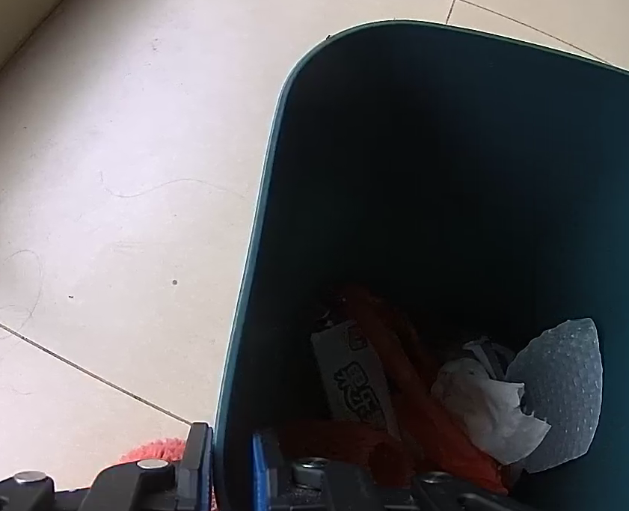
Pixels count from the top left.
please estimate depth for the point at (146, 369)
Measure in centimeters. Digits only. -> 36.6
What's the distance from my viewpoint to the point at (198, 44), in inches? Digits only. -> 20.3
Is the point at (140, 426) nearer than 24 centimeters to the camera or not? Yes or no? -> no
